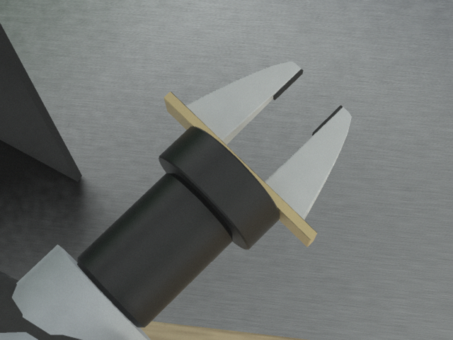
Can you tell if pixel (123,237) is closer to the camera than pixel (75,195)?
Yes.
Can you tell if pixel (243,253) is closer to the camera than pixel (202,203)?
No.
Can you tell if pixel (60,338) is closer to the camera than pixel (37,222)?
Yes.
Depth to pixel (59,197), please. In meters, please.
1.54
